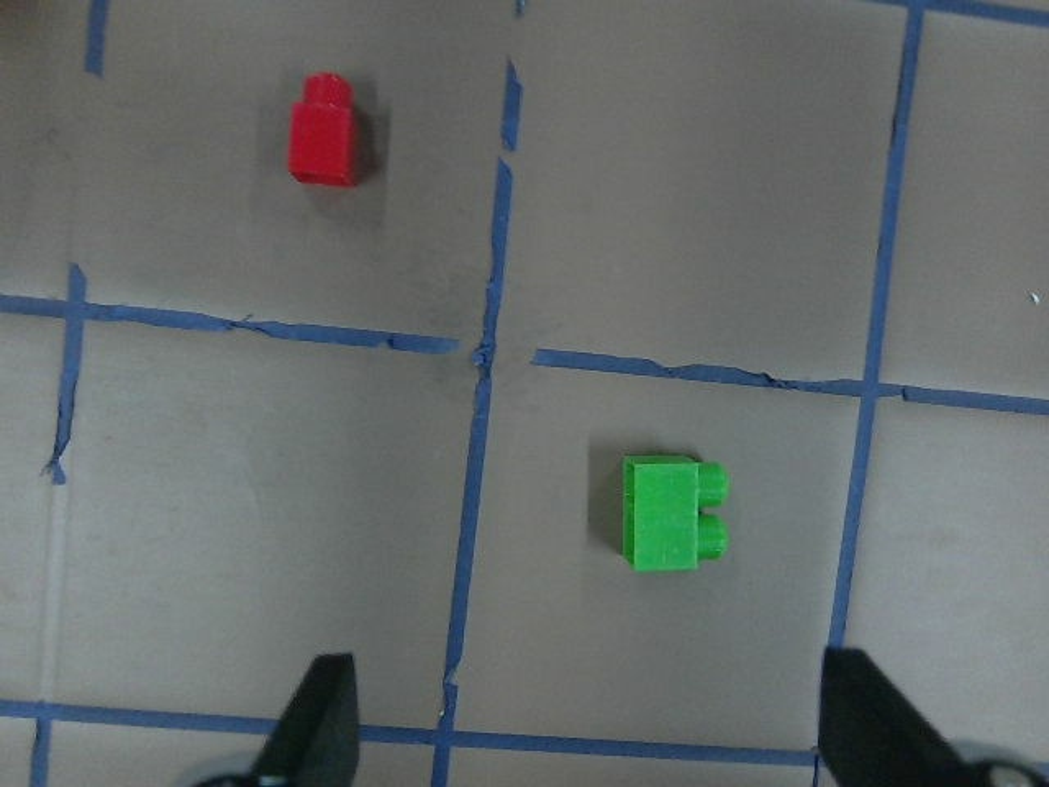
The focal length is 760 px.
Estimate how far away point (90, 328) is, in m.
0.44
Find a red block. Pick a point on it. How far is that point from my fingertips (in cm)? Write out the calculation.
Where the fingertips would meet: at (583, 668), depth ≈ 16.0 cm
Red block: at (322, 148), depth ≈ 41.1 cm
Ahead = object depth - fingertip depth = 41.1 - 16.0 = 25.1 cm
Right of the fingertips ≈ -12.3 cm
Down from the fingertips ≈ -19.0 cm
Straight-line distance = sqrt(ahead^2 + right^2 + down^2) = sqrt(25.1^2 + (-12.3)^2 + (-19.0)^2) = 33.8 cm
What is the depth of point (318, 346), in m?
0.45
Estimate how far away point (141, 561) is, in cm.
45.3
